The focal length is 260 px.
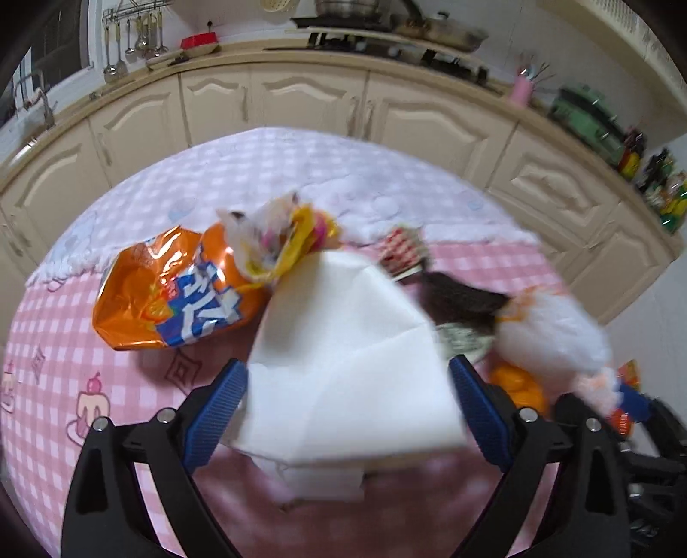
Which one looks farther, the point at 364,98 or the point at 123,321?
the point at 364,98

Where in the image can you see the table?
[56, 343]

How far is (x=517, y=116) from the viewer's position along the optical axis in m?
0.448

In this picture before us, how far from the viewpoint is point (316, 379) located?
101mm

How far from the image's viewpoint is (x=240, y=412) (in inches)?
3.91

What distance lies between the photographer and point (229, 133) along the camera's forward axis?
0.828 metres

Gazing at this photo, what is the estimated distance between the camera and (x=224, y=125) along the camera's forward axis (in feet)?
2.629

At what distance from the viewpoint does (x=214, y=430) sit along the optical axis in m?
0.073

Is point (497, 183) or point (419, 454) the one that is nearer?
point (419, 454)

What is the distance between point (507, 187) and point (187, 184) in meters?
0.752

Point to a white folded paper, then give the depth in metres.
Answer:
(348, 343), 0.103 metres

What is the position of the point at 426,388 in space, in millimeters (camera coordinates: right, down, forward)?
(30, 38, 90)

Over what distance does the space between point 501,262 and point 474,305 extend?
8.1cm

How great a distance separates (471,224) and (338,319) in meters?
0.173

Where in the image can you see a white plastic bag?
(554, 331)

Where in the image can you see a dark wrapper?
(460, 300)

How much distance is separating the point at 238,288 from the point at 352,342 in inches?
2.02

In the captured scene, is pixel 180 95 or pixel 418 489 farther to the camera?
pixel 180 95

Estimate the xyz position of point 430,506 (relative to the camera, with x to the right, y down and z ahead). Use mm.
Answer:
(42, 108, 92)

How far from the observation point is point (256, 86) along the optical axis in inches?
25.43

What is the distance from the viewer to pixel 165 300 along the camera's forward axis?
0.113m
